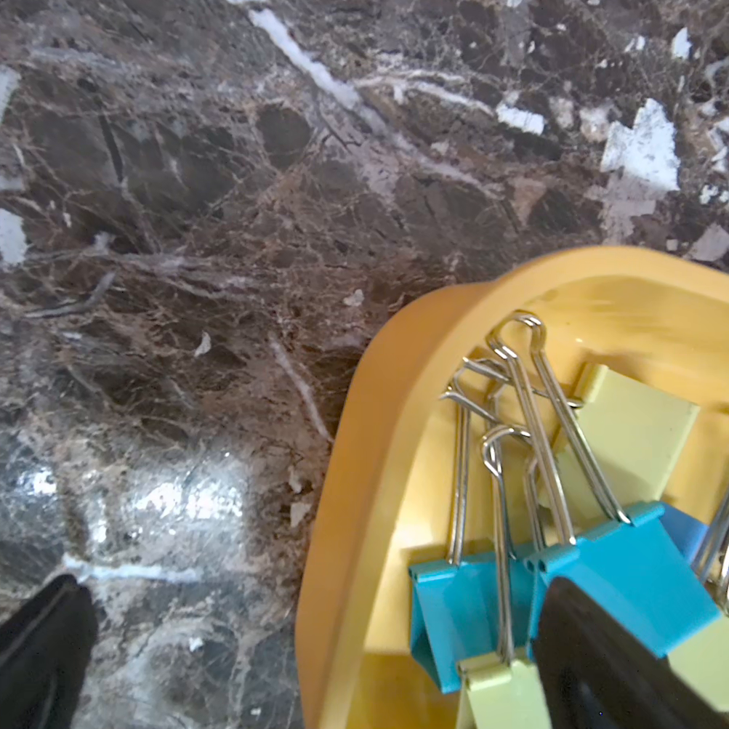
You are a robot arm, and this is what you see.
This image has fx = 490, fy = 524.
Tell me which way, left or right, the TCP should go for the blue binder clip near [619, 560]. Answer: Right.
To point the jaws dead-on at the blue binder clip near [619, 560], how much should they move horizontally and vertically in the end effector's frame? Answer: Right by 8.7 cm; down by 3.1 cm.
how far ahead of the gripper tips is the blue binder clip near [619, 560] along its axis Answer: 3.3 cm.
